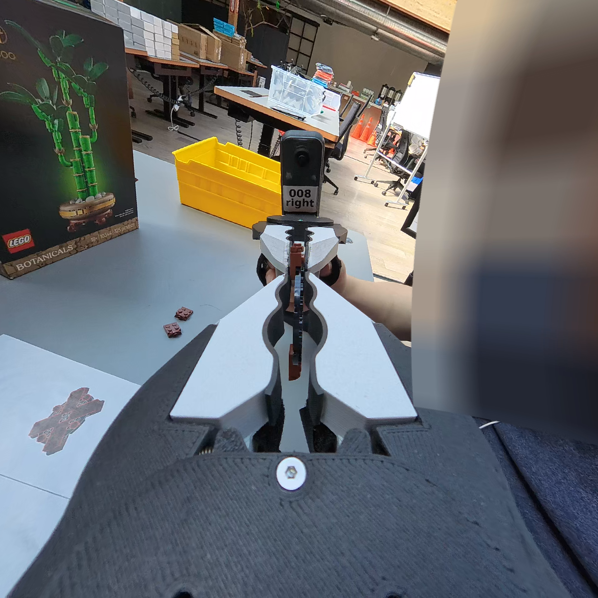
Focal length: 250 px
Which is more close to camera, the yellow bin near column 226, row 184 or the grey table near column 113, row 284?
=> the grey table
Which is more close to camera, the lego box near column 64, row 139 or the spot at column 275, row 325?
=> the spot at column 275, row 325
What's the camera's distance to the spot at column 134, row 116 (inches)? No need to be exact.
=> 124in
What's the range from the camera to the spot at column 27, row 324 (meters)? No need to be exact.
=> 0.27m
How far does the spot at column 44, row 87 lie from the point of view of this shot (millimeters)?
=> 247mm
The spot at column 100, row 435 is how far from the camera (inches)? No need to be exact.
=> 9in
